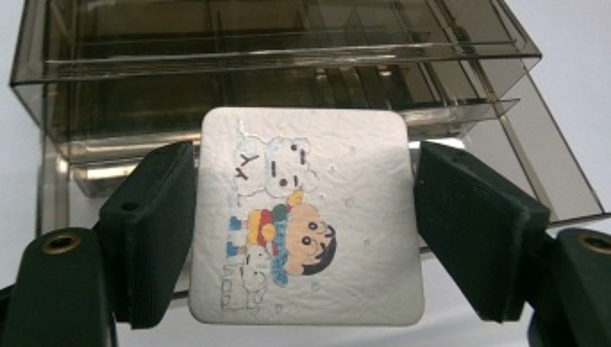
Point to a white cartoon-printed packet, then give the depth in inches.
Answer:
x=308, y=220, 3.9 in
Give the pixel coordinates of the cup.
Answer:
No cup in view, so I can't say.
